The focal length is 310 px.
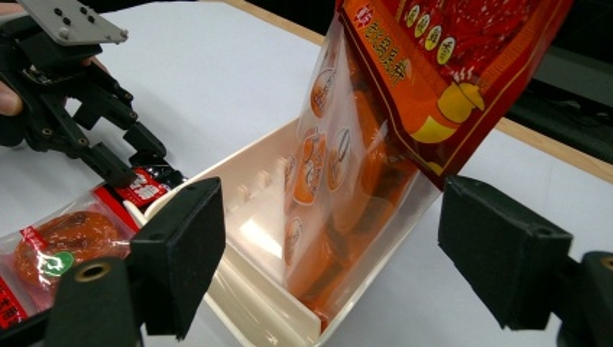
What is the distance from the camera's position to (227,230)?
259 mm

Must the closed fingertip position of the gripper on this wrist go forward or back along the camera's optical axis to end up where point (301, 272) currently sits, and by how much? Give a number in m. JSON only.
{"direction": "forward", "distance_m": 0.082}

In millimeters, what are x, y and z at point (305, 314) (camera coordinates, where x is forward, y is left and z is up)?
(155, 0, -69)

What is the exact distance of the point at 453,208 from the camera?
3.49 inches

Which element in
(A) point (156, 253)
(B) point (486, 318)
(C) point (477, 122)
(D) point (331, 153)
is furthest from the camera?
(B) point (486, 318)

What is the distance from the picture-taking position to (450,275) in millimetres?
253

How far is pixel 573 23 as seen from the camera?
1.467 m

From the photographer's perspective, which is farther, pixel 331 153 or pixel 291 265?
pixel 291 265

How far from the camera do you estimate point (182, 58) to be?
0.454 m

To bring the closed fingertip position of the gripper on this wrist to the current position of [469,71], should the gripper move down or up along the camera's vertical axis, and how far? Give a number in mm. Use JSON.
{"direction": "up", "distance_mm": 38}

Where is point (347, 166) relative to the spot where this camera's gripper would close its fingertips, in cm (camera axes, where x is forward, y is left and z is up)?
(3.7, -1.1, 1.2)

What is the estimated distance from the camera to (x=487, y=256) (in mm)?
76

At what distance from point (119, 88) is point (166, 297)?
28.5 cm

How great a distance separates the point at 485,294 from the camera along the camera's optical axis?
0.077 metres

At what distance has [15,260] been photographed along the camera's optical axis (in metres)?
0.214

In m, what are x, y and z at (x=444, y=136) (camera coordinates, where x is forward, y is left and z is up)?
(0.096, -0.043, 0.012)

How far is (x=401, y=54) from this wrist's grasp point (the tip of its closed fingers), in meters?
0.068

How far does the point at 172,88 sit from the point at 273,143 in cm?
20.3

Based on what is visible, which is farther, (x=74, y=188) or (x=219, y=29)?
(x=219, y=29)

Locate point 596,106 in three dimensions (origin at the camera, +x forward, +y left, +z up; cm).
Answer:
(161.9, -151.1, 35.6)

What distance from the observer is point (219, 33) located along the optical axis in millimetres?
522

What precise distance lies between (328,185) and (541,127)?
1.848m

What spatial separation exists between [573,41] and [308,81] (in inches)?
68.81

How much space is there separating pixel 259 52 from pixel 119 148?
0.858 feet

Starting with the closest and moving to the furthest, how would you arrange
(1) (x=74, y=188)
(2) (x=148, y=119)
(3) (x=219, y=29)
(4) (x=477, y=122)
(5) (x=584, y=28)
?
(4) (x=477, y=122)
(1) (x=74, y=188)
(2) (x=148, y=119)
(3) (x=219, y=29)
(5) (x=584, y=28)

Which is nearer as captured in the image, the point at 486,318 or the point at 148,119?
the point at 486,318

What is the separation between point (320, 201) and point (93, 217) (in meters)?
0.184
